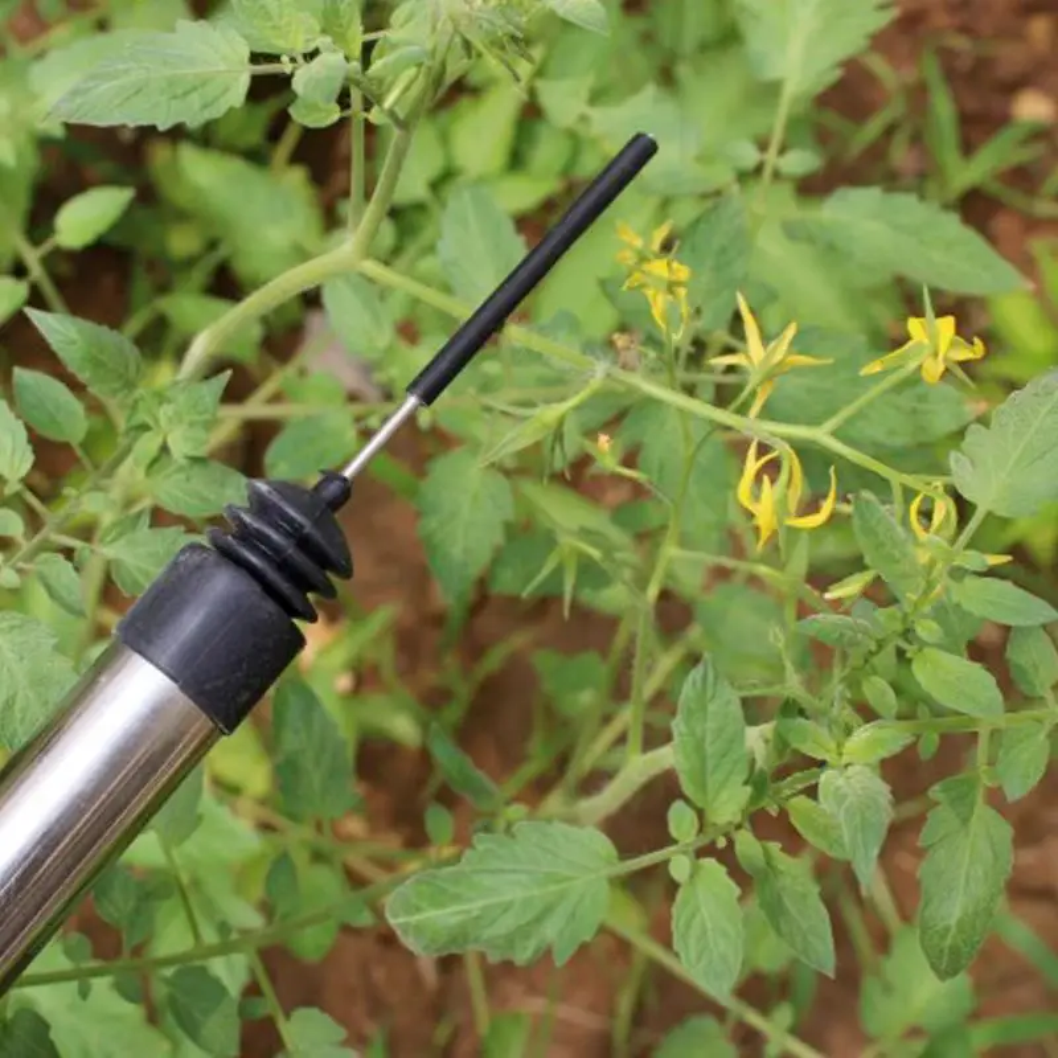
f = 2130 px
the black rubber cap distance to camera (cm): 35
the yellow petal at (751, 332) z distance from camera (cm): 36
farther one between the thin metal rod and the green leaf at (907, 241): green leaf
